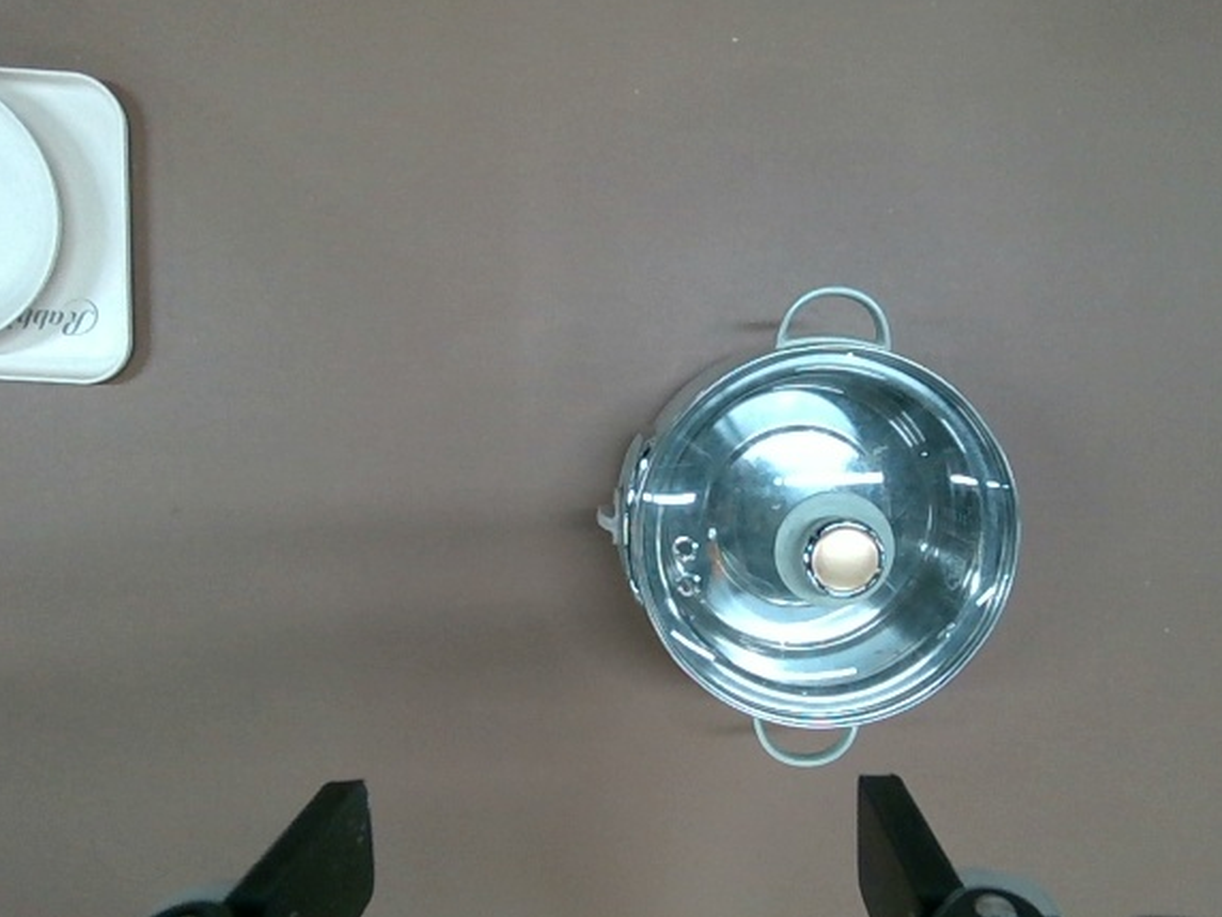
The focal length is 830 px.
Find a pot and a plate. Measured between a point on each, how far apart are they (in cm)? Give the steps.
Pot: at (815, 524), depth ≈ 47.0 cm
Plate: at (20, 210), depth ≈ 60.0 cm
Gap in the image plane ≈ 60.1 cm
Depth gap = 60.0 − 47.0 = 13.0 cm
Distance = √(gap in the image plane² + depth gap²) = √(60.1² + 13.0²) = 61.5 cm
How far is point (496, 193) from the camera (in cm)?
61.0
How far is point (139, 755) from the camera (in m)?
0.654
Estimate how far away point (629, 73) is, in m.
0.602
